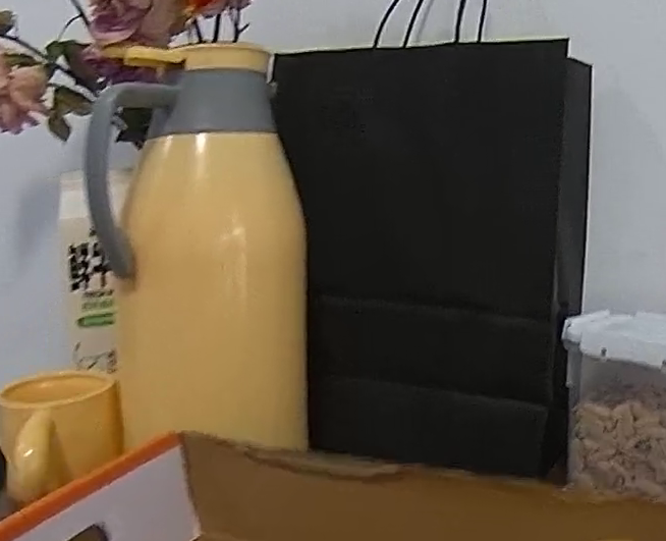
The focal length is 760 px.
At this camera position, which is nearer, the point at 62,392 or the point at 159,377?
the point at 159,377

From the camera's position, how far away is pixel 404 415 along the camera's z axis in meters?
0.574

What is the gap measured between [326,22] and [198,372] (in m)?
0.380

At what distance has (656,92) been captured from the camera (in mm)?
577

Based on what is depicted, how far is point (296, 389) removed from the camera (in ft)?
1.753

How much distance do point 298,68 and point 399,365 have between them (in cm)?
25.8

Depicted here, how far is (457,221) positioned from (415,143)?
0.069 m

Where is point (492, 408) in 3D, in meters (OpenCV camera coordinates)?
(0.116, 0.100, 0.538)

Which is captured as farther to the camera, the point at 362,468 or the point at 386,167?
the point at 386,167

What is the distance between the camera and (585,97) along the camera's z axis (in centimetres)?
55.1

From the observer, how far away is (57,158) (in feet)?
2.930

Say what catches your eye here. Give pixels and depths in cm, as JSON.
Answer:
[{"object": "box", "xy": [283, 494], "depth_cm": 41.6}]

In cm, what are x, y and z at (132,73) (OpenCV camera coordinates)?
(-16.2, -16.3, 58.2)

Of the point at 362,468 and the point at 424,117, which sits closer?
the point at 362,468

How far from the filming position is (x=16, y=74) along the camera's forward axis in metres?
0.600

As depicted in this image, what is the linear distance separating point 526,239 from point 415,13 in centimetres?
26.8

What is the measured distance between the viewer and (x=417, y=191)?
56.6 cm

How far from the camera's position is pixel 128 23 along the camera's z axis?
555 mm
